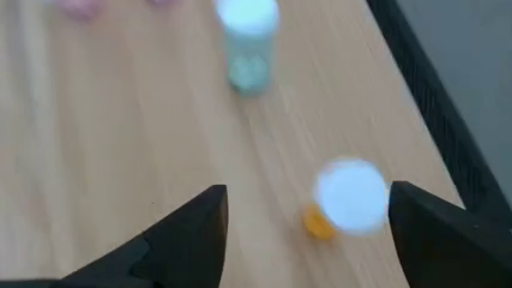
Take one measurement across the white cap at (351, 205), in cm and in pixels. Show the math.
True span ≈ 2.6 cm
Edges: (351, 160), (351, 233)
Span in pixels = 233 - 160 = 73 px
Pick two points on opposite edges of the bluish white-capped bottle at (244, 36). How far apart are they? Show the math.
True span ≈ 2.4 cm
Edges: (225, 40), (278, 30)
Span in pixels = √((278 - 225)² + (40 - 30)²) = 54 px
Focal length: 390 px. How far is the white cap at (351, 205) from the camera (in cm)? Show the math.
Depth = focal length × true span / span in pixels = 390 × 2.6 / 73 = 13.9 cm
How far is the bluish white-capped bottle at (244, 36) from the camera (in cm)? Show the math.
Depth = focal length × true span / span in pixels = 390 × 2.4 / 54 = 17.3 cm
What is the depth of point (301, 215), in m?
0.198
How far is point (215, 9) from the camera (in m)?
0.239
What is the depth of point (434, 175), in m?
0.209
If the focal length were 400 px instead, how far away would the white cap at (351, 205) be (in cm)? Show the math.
Depth = focal length × true span / span in pixels = 400 × 2.6 / 73 = 14.2 cm
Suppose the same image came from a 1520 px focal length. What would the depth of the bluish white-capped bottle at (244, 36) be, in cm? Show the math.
Depth = focal length × true span / span in pixels = 1520 × 2.4 / 54 = 67.6 cm
